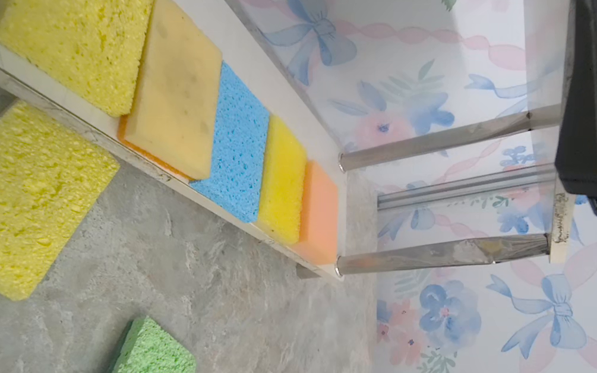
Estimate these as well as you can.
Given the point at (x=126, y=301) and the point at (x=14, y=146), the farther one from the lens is the point at (x=126, y=301).
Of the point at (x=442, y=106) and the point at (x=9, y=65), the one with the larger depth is the point at (x=442, y=106).
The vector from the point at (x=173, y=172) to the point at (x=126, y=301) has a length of 11 centimetres.
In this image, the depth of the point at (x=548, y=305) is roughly 76 centimetres.
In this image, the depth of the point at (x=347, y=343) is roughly 70 centimetres.
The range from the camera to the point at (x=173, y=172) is 32 centimetres.
